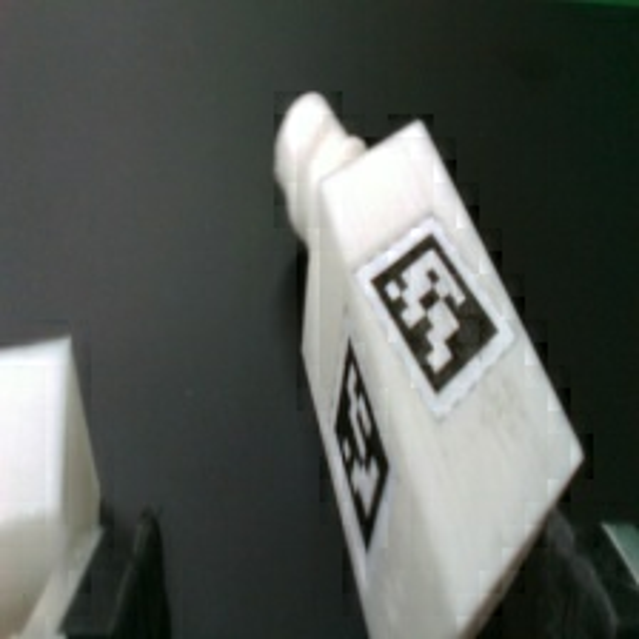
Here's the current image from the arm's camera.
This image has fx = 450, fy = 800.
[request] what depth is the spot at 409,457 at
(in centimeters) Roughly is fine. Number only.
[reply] 8
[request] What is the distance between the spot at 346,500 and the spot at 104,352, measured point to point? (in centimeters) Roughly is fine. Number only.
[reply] 7
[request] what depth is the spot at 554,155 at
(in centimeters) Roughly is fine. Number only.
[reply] 20
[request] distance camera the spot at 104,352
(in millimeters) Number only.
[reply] 117
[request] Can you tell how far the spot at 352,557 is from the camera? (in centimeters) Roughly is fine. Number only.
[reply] 10
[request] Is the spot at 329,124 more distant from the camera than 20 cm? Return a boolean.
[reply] False
